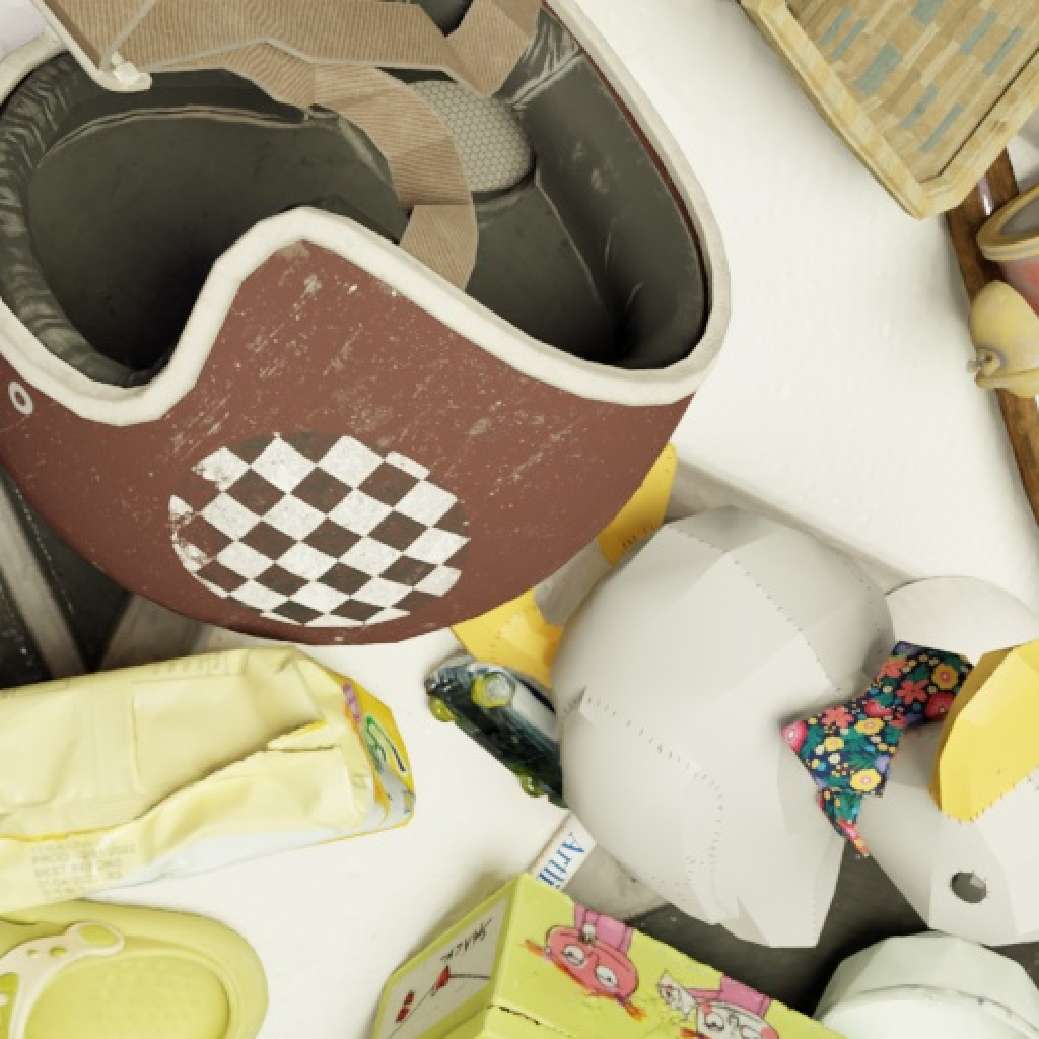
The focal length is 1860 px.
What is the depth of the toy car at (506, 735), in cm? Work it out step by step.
Edges: (424, 677), (564, 792)
Real span ≈ 7.5 cm
Apparent span = √((564 − 424)² + (792 − 677)²) = 181 px
Distance from the camera = focal length × real span ÷ apparent span = 1860 × 7.5 ÷ 181 = 77.1 cm
